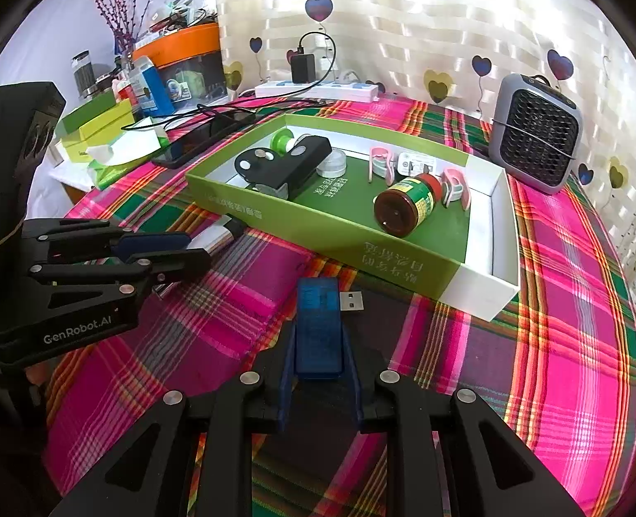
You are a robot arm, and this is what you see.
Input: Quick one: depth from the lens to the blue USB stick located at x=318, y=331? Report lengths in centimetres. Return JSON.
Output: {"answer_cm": 11.4}
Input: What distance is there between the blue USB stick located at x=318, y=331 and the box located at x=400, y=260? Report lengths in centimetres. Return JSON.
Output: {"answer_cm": 5.5}
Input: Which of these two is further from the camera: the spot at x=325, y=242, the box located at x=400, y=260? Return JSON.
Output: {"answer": "spot at x=325, y=242"}
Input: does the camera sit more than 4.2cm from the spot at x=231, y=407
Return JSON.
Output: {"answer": true}
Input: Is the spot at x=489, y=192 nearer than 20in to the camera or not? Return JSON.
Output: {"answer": true}
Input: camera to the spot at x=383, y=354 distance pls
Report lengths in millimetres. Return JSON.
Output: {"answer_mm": 119}
